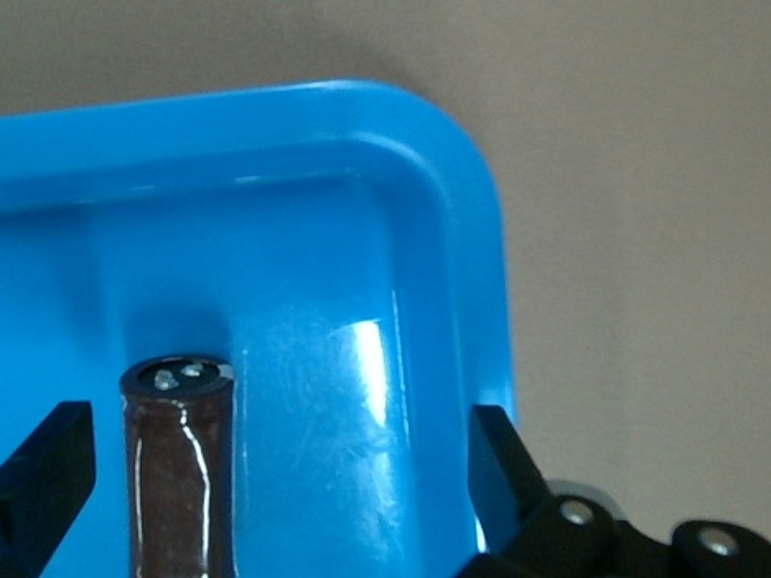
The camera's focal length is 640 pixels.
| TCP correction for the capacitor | left: 2.6cm, down: 0.8cm |
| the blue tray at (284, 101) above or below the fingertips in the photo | above |
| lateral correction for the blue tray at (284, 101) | right: 0.2cm |
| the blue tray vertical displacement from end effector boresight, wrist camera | up: 8.6cm |
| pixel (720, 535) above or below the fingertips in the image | below |
